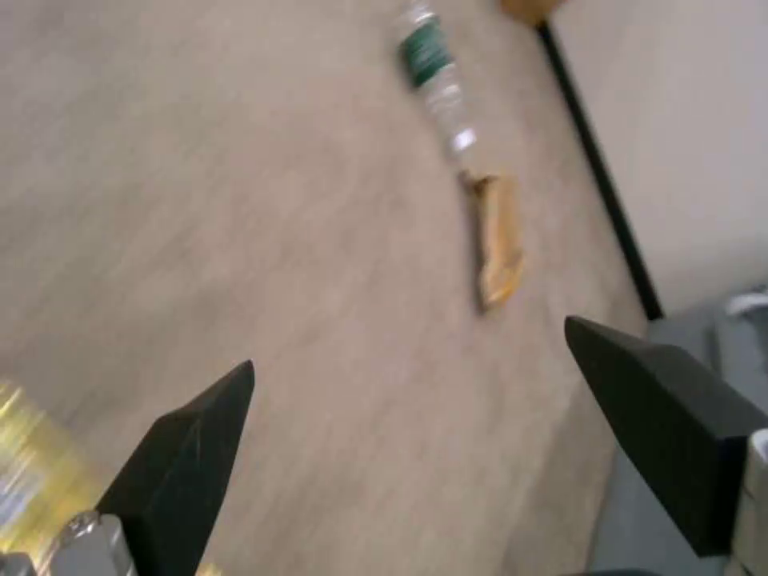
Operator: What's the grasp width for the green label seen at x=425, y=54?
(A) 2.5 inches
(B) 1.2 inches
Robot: (A)
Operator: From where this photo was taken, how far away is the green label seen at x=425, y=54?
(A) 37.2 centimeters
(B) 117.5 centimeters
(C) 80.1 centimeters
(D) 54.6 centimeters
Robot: (D)
